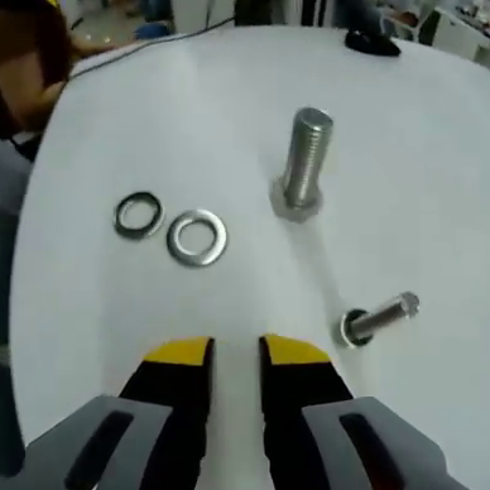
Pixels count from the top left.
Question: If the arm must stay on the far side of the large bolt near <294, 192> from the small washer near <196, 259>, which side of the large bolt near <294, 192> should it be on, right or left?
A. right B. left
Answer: A

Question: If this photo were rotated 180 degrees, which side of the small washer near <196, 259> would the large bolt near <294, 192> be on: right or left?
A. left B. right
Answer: A

